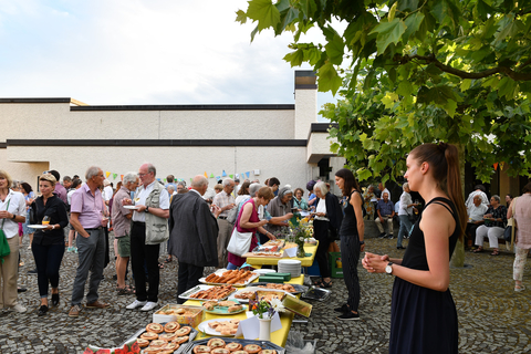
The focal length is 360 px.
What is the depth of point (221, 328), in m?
2.535
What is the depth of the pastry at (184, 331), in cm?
241.4
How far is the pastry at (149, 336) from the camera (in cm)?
232.4
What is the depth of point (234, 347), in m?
2.236
